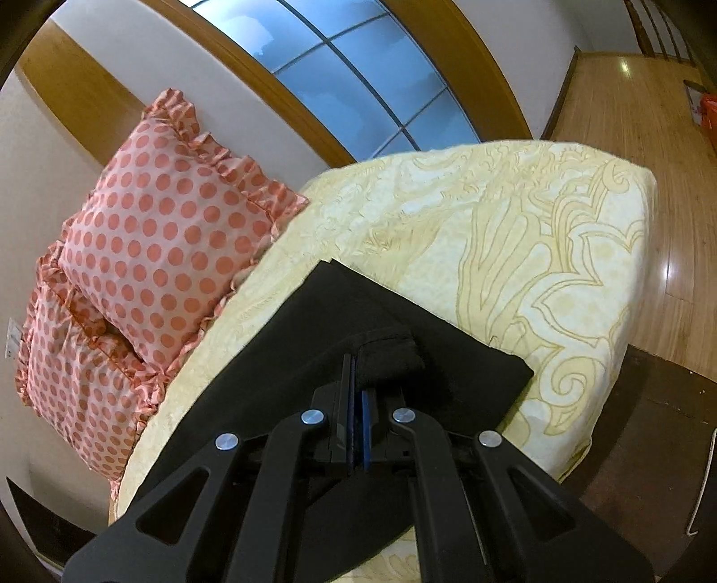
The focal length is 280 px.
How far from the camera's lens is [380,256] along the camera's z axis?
0.649 ft

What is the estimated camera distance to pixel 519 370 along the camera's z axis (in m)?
0.087

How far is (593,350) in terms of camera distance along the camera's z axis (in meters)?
0.074

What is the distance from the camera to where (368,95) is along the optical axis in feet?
2.999

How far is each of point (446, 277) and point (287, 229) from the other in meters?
0.296

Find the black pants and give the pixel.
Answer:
(314, 323)

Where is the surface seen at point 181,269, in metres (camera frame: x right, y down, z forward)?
(-0.270, -0.035, 0.360)

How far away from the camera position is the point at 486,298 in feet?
0.396

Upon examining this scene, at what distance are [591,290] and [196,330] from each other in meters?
0.496

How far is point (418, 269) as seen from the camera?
0.537 ft

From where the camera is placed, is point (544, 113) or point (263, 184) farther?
point (544, 113)

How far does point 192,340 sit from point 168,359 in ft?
0.225

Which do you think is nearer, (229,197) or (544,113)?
(229,197)

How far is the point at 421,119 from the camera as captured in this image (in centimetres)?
106.2

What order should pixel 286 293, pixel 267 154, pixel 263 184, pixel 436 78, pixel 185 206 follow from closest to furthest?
pixel 286 293 < pixel 185 206 < pixel 263 184 < pixel 267 154 < pixel 436 78

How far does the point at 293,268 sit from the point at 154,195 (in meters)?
0.287

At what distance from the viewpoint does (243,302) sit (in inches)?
13.13

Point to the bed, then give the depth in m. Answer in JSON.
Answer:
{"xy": [516, 233], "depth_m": 0.128}

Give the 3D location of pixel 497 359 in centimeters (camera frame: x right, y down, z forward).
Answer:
(5.3, 2.6, 9.5)
